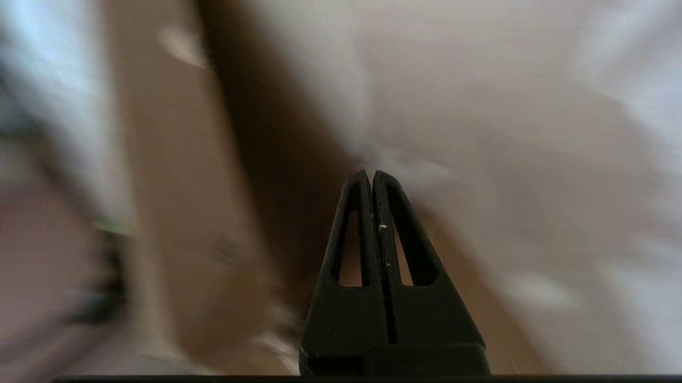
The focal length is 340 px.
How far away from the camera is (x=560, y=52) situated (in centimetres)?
14.1

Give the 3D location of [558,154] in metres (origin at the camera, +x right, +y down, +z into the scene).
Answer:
(0.101, -0.018, 0.160)

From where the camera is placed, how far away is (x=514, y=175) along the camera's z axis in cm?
17.7

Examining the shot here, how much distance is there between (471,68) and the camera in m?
0.16

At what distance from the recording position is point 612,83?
0.14 meters

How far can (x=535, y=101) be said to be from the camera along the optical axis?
0.506 feet

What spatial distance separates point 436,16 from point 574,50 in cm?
6.0

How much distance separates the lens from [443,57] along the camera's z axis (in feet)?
0.55

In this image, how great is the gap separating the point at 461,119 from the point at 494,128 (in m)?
0.02

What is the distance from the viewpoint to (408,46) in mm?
174

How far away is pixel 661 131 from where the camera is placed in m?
0.14

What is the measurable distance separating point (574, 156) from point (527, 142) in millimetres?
21

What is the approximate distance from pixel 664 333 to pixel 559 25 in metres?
0.16

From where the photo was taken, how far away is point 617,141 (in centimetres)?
14.5

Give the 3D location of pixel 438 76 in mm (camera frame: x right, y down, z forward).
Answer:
(48, -59, 173)

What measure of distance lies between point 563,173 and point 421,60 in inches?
3.48

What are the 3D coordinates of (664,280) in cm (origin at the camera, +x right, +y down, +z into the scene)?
(15.1, 4.1, 16.0)

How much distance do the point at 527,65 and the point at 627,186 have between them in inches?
2.76
